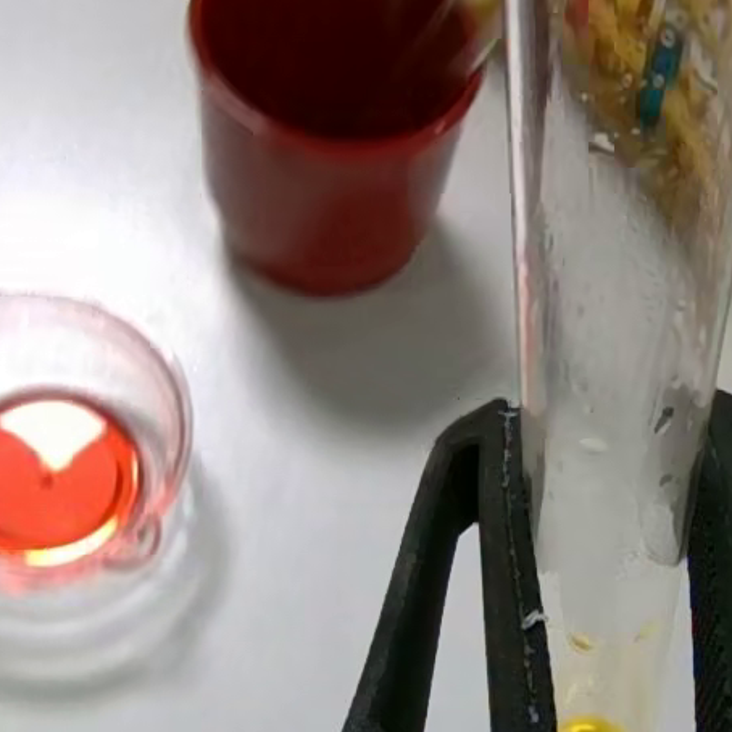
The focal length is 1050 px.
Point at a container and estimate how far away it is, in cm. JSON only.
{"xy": [15, 439], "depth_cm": 31.6}
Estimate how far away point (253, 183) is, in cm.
29.8
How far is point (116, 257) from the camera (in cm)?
34.4
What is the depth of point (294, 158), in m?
0.278
